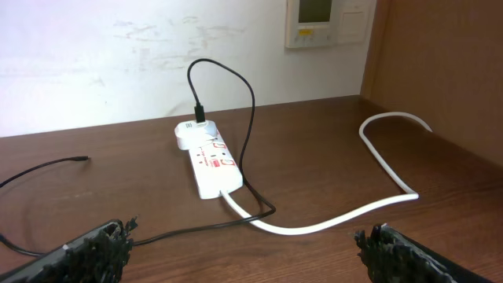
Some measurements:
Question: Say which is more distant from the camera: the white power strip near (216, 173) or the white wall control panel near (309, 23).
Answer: white wall control panel

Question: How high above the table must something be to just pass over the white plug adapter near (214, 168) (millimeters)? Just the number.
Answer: 58

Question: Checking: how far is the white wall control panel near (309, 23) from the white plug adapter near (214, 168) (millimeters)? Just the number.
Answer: 413

